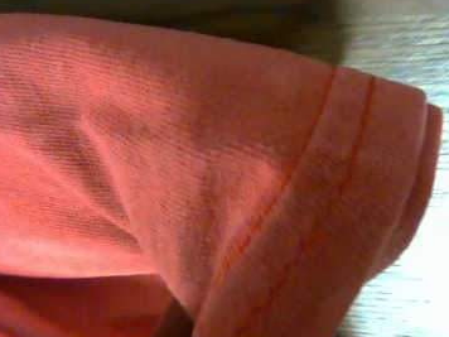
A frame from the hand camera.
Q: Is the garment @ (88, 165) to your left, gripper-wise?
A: Yes
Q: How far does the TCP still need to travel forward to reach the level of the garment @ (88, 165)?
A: Approximately 0.010 meters
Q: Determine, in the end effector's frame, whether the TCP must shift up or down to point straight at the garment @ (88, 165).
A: Up
